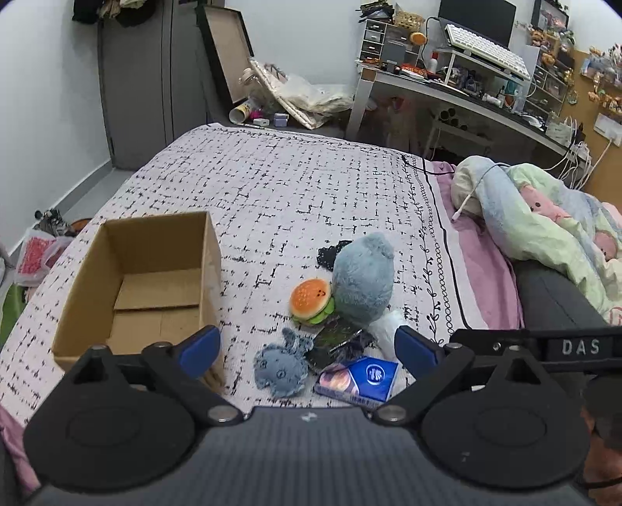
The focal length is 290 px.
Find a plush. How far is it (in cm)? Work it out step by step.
Location: (364, 266)
Opposite edges: (332, 279), (393, 279)
Size in the image = 393 - 332 = 61 px
Real size: about 6.6 cm
Distance = focal length * real size / size in the image = 290 * 6.6 / 61 = 31.4 cm
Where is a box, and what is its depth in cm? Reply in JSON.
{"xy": [147, 280], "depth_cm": 35.5}
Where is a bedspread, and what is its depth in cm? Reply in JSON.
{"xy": [282, 195], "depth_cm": 52.5}
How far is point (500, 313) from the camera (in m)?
0.378
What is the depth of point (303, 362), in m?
0.275
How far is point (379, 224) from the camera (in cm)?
46.0
